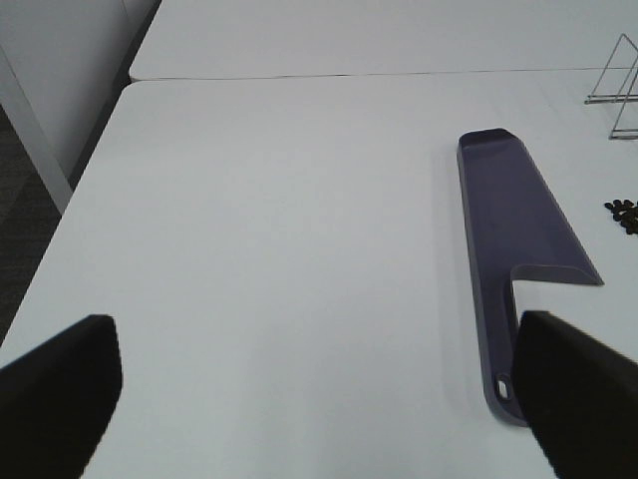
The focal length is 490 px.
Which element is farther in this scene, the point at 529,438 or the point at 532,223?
the point at 532,223

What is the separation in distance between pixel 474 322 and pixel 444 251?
0.244 feet

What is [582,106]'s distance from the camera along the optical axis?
60.5 cm

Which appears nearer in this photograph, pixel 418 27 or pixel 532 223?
pixel 532 223

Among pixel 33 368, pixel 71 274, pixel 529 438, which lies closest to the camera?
pixel 33 368

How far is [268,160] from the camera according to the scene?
1.810 feet

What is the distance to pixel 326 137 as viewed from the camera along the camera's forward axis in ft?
1.89

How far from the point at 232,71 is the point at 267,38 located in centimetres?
9.7

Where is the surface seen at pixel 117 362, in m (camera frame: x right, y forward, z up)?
(-0.048, 0.118, -0.035)

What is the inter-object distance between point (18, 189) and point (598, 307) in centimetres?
153.9

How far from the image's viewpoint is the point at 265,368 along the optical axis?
0.39m

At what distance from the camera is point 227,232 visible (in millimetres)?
484

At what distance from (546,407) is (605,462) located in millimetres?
20

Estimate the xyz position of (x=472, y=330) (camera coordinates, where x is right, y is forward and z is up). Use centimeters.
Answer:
(12.8, 40.8, -9.3)

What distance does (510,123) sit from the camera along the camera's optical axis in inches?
23.05

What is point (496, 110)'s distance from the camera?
1.979 ft

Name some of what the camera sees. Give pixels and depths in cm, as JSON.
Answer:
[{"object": "beans", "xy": [624, 215], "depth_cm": 48.7}, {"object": "dustpan", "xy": [512, 211], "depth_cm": 49.2}]

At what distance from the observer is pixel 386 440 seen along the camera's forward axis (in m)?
0.35
